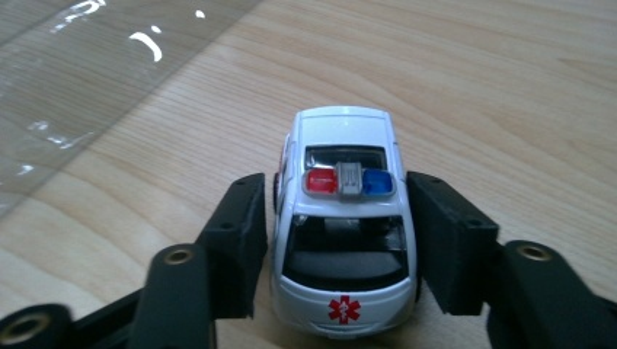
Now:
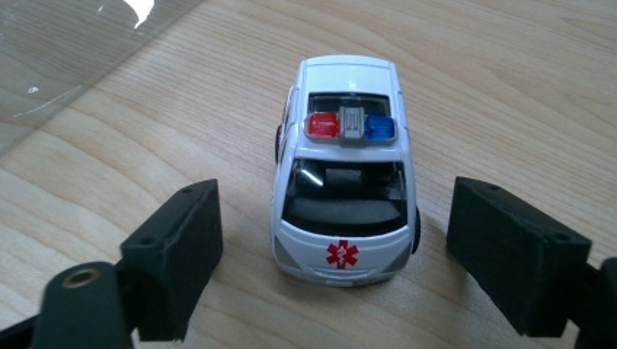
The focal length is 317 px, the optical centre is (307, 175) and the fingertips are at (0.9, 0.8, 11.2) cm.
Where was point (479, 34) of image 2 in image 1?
[476, 78]
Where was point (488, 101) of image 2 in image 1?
[489, 151]
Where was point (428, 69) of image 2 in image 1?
[426, 118]
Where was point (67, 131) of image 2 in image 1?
[59, 198]
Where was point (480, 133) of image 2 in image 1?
[484, 187]
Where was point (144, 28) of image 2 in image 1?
[140, 83]
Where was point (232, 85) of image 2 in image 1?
[226, 142]
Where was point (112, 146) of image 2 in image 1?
[104, 213]
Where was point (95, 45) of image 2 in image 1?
[90, 103]
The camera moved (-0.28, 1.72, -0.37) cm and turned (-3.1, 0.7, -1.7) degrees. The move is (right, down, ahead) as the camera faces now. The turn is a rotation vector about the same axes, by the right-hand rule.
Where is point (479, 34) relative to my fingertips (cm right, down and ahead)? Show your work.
Match in image 1: (476, 78)
Lens distortion: small
Without the rotation = (476, 78) rotated by (3.1, -0.7, 1.7) degrees = (477, 65)
Disparity in y = 65 - 34 = 31 px
Pixels from centre = 65 - 175 = -110 px
Depth = (focal length * move down - pixels from centre * move ahead) / disparity = (317 * 1.72 - (-110) * (-0.37)) / 31 = (545.24 - 40.7) / 31 = 504.54 / 31 = 16.3 cm
Right of the camera ≈ 9.0 cm
Down from the camera ≈ -7.4 cm
Offset = (right, down, depth) - fingertips = (9.0, -7.4, 16.3) - (0.9, 0.8, 11.2) = (8.1, -8.2, 5.1) cm
If I closed now, would that point be between the fingertips? no
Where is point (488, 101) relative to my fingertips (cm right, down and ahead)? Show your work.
Match in image 1: (489, 151)
Lens distortion: small
Without the rotation = (489, 151) rotated by (3.1, -0.7, 1.7) degrees = (486, 139)
Disparity in y = 139 - 101 = 38 px
Pixels from centre = 139 - 175 = -36 px
Depth = (focal length * move down - pixels from centre * move ahead) / disparity = (317 * 1.72 - (-36) * (-0.37)) / 38 = (545.24 - 13.32) / 38 = 531.92 / 38 = 14.0 cm
Right of the camera = (x - centre x) * depth / focal length = (488 - 307) * 14.0 / 317 = 8.0 cm
Down from the camera = (y - centre y) * depth / focal length = (101 - 175) * 14.0 / 317 = -3.3 cm
Offset = (right, down, depth) - fingertips = (8.0, -3.3, 14.0) - (0.9, 0.8, 11.2) = (7.1, -4.1, 2.8) cm
If I closed now, would that point be between the fingertips? no
